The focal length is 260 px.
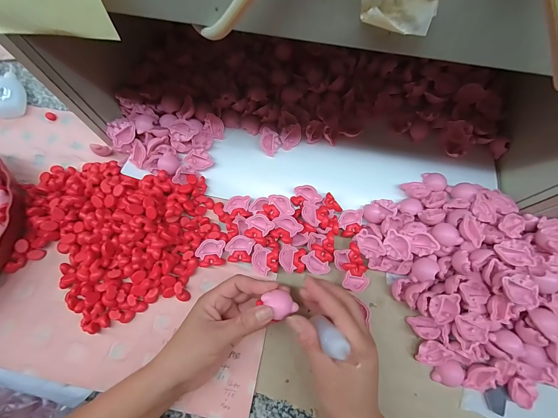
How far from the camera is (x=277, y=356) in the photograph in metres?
0.30

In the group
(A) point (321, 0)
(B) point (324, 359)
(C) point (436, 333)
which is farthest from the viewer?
(C) point (436, 333)

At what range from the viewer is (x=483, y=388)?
0.28m

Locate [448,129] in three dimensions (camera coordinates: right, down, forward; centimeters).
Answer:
(24.2, -11.3, 36.8)

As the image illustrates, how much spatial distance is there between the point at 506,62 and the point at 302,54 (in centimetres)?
30.6

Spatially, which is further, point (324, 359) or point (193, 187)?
point (193, 187)

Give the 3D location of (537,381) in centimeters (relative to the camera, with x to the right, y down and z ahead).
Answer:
(28.1, 18.7, 28.1)

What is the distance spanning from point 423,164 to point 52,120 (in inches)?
22.41

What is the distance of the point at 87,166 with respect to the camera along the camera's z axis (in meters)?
0.37

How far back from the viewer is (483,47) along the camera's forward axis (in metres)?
0.15

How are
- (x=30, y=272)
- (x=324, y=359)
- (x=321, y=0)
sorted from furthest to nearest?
1. (x=30, y=272)
2. (x=324, y=359)
3. (x=321, y=0)

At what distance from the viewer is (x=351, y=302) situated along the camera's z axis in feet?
0.86

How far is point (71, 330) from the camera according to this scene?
11.81 inches

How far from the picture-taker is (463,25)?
0.490 ft

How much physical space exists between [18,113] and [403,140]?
60.0cm

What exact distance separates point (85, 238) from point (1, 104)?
0.29 m

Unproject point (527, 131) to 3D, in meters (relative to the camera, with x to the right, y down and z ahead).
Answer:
(0.317, -0.099, 0.330)

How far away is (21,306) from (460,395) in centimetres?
52.1

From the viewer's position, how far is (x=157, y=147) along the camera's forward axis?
352mm

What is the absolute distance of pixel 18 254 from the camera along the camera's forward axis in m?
0.33

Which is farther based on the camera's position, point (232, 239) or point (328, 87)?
point (328, 87)

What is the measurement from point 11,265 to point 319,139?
43.6 centimetres

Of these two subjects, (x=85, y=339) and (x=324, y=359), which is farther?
(x=85, y=339)
